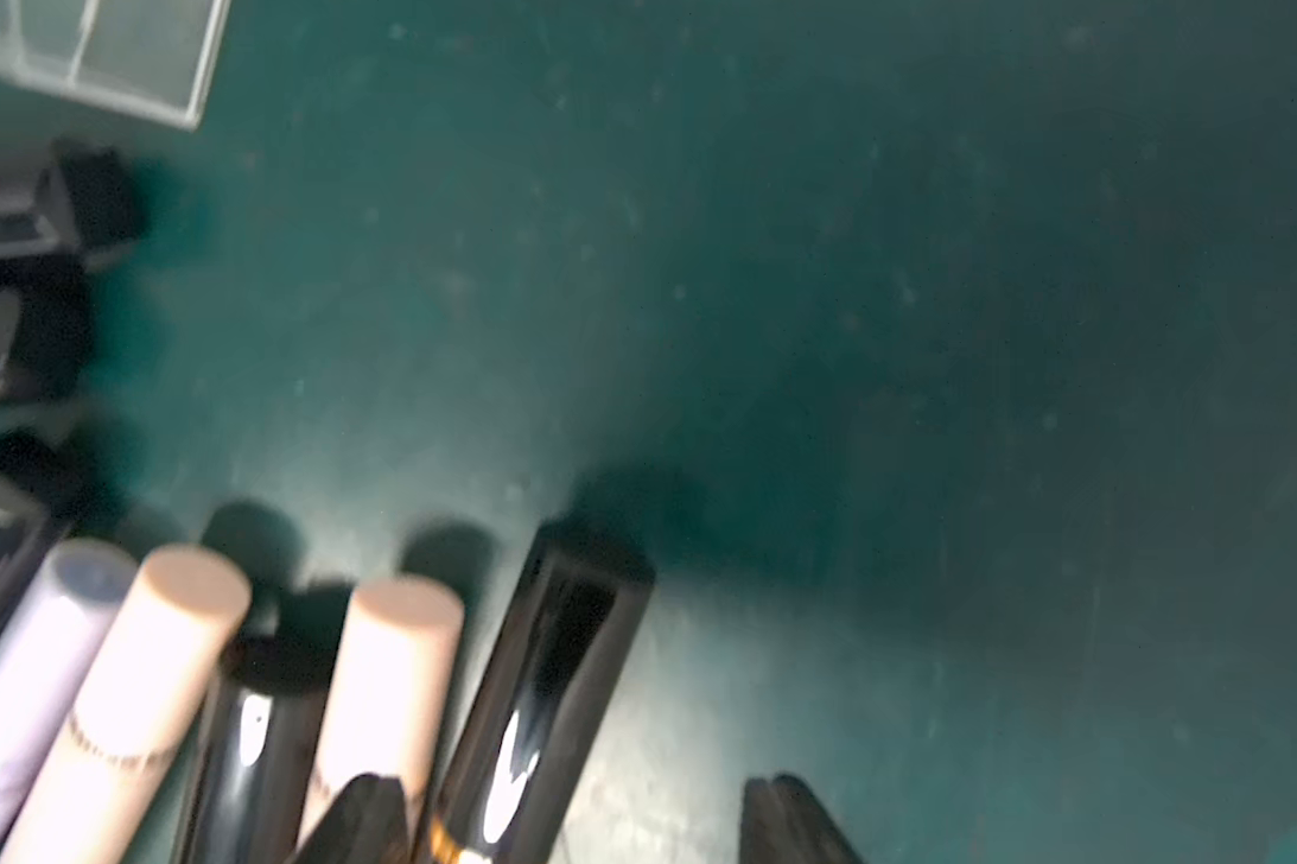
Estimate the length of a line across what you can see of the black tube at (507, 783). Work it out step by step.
Physical size ≈ 1.9 cm
Edges: (451, 761), (567, 806)
Size in the image = √((567 - 451)² + (806 - 761)²) = 124 px
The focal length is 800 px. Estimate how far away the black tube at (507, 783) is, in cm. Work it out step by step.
Depth = focal length · physical size / size in the image = 800 · 1.9 / 124 = 12.3 cm
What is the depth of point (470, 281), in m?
0.14
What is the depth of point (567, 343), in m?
0.14
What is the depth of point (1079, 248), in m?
0.12
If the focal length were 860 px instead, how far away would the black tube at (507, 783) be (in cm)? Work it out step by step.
Depth = focal length · physical size / size in the image = 860 · 1.9 / 124 = 13.2 cm
